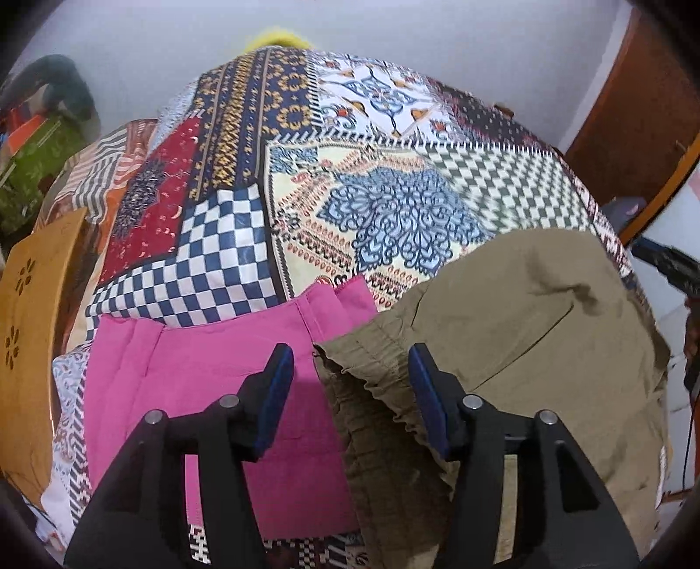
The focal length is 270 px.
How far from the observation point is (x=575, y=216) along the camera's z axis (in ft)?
0.91

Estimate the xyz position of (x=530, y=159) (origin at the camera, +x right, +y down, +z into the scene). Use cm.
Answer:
(27.1, -18.4, 30.8)

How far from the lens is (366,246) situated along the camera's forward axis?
201mm

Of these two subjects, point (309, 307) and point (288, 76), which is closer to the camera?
point (309, 307)

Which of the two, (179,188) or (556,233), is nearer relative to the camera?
(556,233)

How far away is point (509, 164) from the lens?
29.7 centimetres

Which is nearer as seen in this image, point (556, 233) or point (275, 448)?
point (275, 448)

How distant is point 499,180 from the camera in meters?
0.28

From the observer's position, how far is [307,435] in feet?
0.45

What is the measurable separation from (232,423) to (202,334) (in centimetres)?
15.8

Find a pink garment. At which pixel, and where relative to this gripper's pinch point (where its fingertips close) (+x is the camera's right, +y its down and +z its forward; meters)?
[210, 377], offset (-0.103, 0.035, 0.039)

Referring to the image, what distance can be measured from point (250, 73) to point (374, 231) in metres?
0.32

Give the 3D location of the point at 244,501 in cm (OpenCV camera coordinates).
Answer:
(-2.4, 4.9, 4.1)

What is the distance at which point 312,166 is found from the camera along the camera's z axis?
24.3 centimetres

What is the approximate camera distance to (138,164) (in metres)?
0.40

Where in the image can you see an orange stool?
(31, 328)

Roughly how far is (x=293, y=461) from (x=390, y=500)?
0.209ft

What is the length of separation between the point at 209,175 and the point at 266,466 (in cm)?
25.4

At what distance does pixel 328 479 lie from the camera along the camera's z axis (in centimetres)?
12.1
